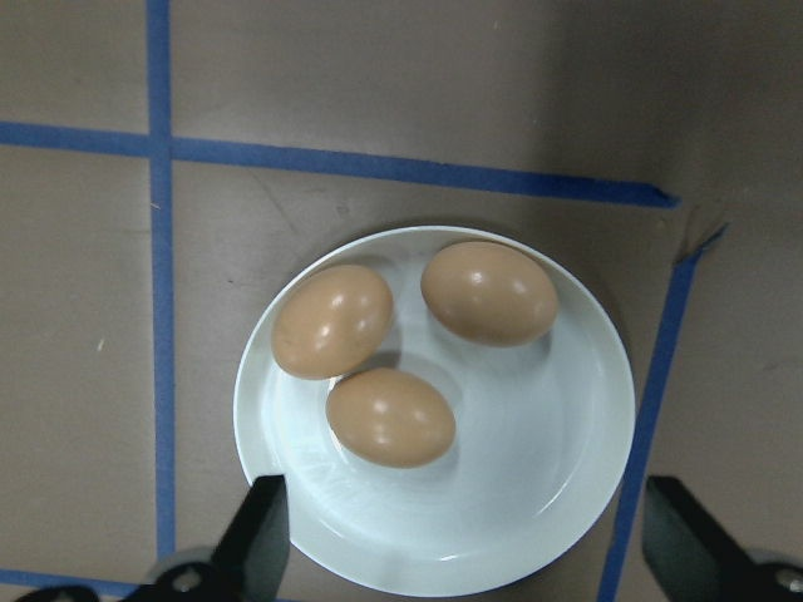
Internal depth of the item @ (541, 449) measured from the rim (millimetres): 15
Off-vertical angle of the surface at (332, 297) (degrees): 61
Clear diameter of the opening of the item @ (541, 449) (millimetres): 178
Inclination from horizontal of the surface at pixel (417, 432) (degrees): 18
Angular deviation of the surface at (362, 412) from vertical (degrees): 74
